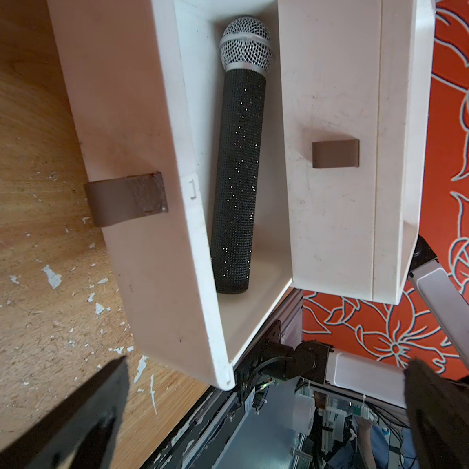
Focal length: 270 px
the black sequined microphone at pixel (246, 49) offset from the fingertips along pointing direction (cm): 21
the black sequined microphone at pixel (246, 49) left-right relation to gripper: left
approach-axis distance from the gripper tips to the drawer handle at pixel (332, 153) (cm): 16
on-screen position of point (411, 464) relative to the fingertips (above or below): below
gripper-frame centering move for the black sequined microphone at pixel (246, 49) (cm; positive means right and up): [-1, 10]
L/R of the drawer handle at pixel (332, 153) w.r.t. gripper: right
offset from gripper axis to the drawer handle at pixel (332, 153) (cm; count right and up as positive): [6, 3]
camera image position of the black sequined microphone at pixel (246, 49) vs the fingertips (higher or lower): higher
